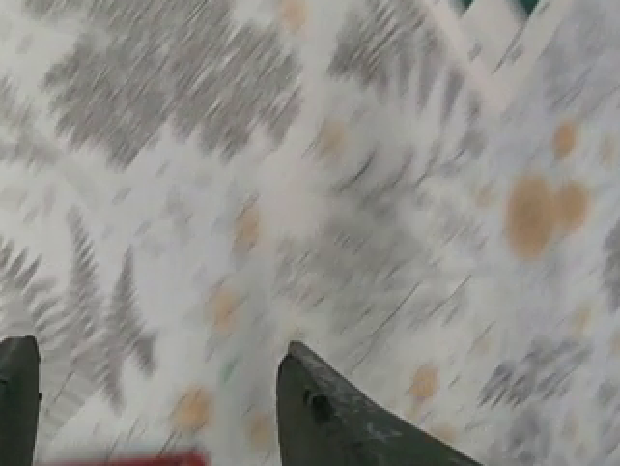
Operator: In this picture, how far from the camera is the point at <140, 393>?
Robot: About 31.1 centimetres.
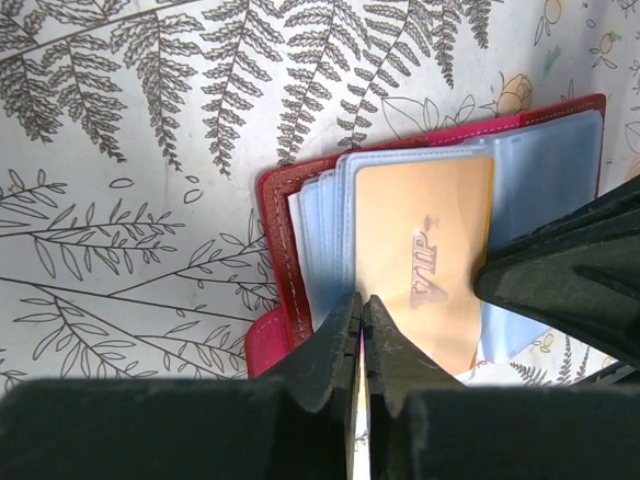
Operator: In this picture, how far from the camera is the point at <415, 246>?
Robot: About 15.3 centimetres.
